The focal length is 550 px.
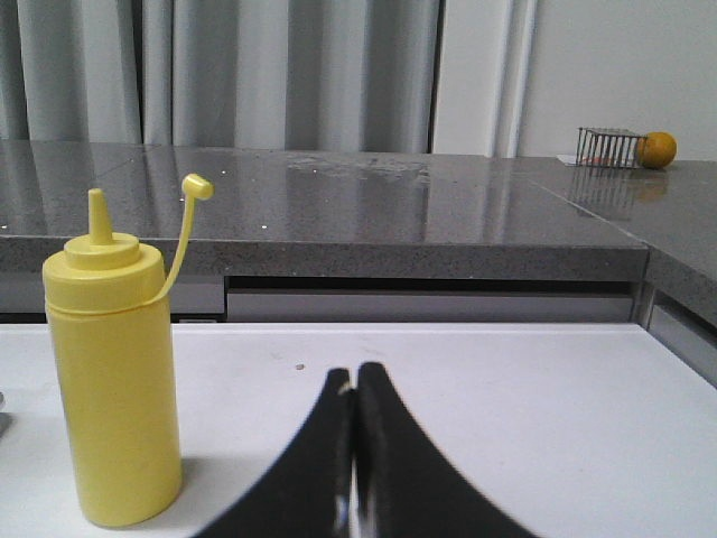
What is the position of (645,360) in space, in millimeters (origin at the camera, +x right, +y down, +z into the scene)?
(289, 104, 554)

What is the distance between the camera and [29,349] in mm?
535

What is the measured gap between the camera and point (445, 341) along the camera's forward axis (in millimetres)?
576

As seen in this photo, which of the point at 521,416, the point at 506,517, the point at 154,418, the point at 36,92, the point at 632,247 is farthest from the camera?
the point at 36,92

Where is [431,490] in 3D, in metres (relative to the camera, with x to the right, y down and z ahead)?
(0.010, 0.030, 0.070)

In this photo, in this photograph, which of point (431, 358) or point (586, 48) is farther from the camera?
point (586, 48)

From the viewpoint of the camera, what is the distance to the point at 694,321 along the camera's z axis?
55.0 centimetres

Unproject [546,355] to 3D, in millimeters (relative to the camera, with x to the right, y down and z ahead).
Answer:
(191, 100, 555)

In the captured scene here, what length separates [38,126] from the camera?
108.2 cm

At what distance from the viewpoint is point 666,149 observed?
1038 millimetres

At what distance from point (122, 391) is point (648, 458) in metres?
0.37

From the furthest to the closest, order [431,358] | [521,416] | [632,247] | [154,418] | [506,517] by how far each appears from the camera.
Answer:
1. [632,247]
2. [431,358]
3. [521,416]
4. [154,418]
5. [506,517]

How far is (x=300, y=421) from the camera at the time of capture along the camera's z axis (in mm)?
440

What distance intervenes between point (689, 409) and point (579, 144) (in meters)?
0.76

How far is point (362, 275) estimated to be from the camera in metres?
0.58

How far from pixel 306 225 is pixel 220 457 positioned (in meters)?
0.29

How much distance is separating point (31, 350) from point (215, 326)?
0.17 meters

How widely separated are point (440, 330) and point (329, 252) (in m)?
0.15

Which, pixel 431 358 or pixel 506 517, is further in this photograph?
pixel 431 358

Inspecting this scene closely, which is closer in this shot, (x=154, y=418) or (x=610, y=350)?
(x=154, y=418)

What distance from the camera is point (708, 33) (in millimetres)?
1128

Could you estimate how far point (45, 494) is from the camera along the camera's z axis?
1.167 ft

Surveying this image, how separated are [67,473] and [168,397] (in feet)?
0.37
